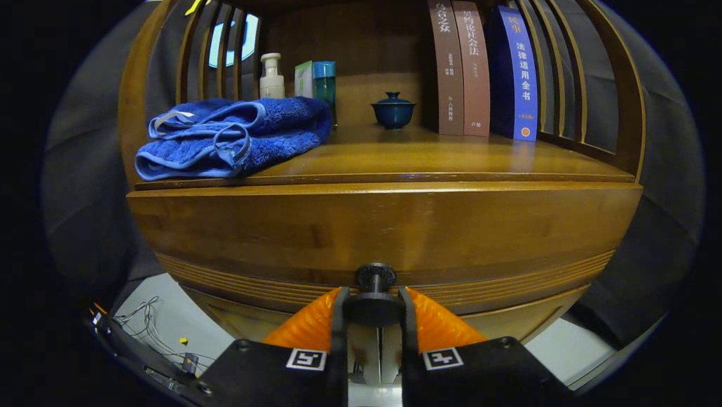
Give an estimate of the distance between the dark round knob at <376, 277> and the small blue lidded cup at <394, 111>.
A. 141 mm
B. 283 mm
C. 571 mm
B

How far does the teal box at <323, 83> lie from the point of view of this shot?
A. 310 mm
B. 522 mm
A

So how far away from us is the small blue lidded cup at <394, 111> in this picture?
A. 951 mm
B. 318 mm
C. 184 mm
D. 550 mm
B

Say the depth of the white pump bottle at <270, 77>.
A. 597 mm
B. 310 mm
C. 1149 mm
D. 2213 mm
B

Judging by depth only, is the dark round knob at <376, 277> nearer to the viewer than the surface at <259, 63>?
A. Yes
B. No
A

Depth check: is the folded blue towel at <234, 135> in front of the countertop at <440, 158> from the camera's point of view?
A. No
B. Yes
B

